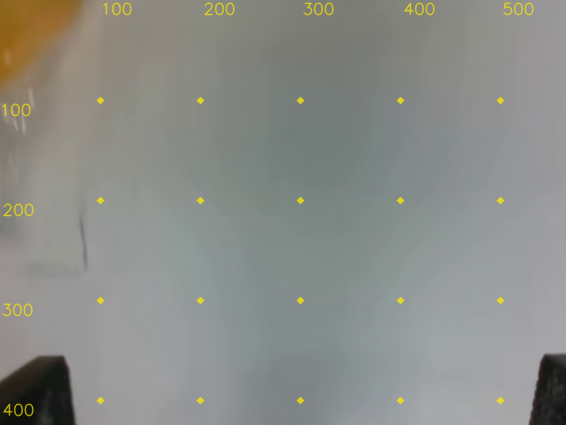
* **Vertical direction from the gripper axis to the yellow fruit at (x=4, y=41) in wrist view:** up
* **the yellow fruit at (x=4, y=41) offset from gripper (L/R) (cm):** left by 13.4
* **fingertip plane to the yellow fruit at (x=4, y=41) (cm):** 22.7
